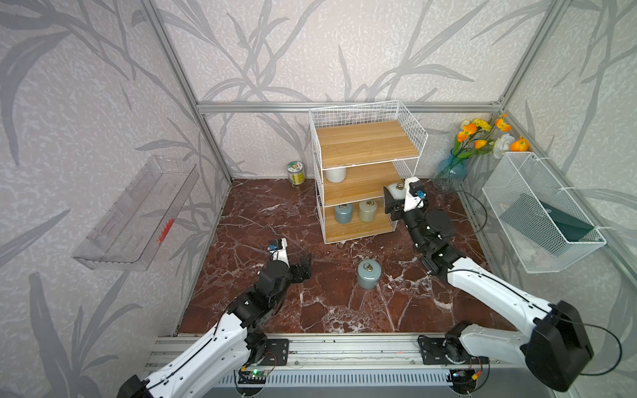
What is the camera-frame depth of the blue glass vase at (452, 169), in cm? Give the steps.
Actual span ≈ 11.6 cm
Opposite edges: (440, 163), (464, 175)
Span in pixels = √((464 − 440)² + (175 − 163)²) = 27 px
Focal length ≈ 240 px
Distance = focal length × actual span ÷ span in pixels = 240 × 11.6 ÷ 27 = 103.1 cm
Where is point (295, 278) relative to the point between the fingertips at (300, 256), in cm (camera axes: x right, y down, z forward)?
-0.4, 4.1, -9.3
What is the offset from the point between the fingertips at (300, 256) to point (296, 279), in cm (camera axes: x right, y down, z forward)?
-0.1, 4.6, -9.3
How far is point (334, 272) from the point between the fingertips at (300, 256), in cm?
17.7
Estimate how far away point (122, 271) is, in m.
0.654
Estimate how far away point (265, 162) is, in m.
1.205
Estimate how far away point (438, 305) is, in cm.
84.6
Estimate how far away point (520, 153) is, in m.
0.801
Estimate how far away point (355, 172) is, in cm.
89.7
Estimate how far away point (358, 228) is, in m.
1.036
